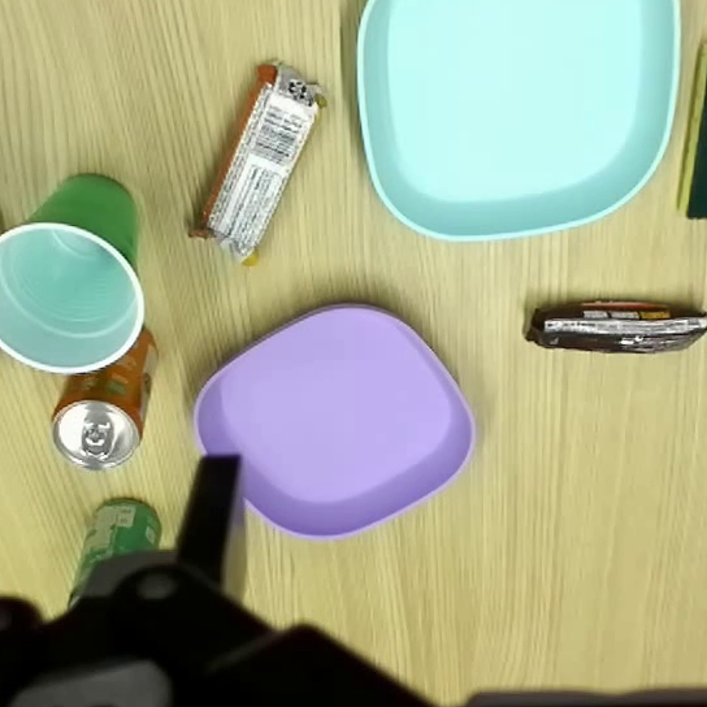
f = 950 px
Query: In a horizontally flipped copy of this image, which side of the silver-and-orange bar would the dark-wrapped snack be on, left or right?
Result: left
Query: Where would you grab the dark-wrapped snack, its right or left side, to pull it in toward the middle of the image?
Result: left
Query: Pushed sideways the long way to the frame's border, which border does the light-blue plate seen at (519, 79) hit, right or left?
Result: left
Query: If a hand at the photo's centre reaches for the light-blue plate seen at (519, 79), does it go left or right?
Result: right
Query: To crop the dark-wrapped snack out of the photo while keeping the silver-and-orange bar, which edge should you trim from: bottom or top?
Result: bottom
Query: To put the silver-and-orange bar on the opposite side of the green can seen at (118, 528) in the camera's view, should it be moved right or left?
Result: left
